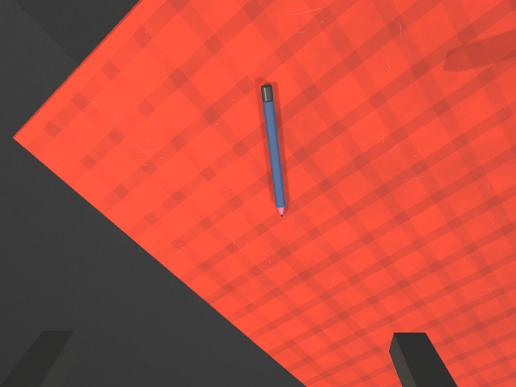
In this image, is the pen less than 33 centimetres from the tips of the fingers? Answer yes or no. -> Yes.
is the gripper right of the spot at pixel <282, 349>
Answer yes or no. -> No.
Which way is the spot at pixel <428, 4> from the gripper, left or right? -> Right.
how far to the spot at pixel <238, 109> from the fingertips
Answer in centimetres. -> 22.3 centimetres.
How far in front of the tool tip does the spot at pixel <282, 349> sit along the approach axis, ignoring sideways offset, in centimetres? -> 22.0 centimetres.
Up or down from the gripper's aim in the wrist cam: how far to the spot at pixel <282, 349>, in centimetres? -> Down 29.2 centimetres.
